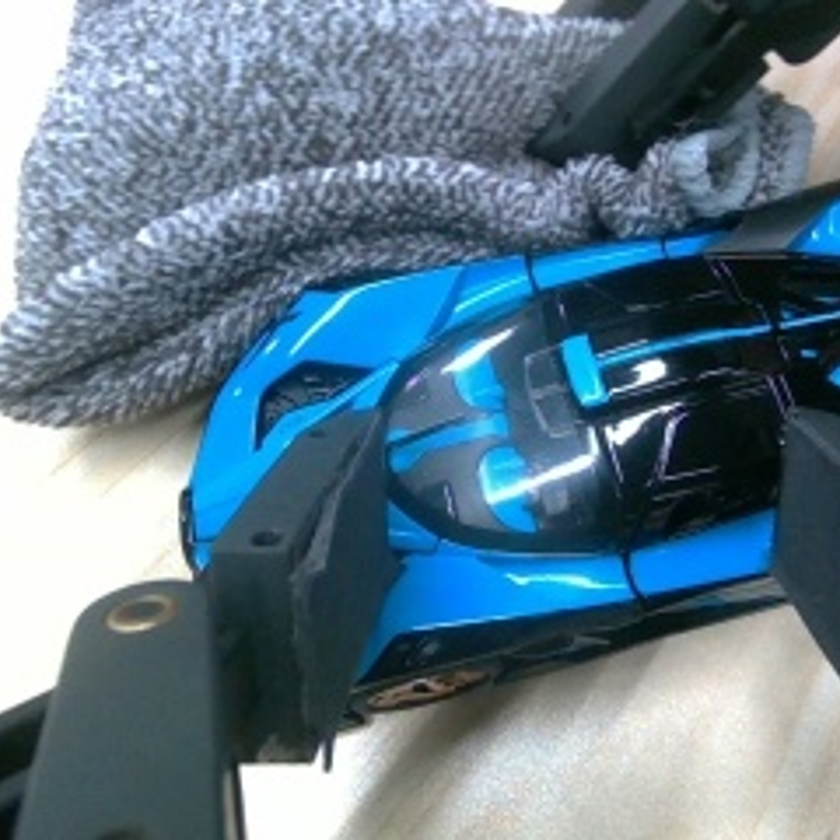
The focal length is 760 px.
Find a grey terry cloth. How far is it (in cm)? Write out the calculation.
Pixel: (281, 138)
Edge pixels: (22, 213), (726, 213)
Span in the image = 726 − 22 = 704 px
Actual span ≈ 11.9 cm
Distance = focal length × actual span ÷ span in the image = 760 × 11.9 ÷ 704 = 12.8 cm
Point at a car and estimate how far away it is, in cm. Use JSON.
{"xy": [579, 379], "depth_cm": 9.5}
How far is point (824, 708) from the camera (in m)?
0.12
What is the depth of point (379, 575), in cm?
8.7
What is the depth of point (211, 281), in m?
0.12
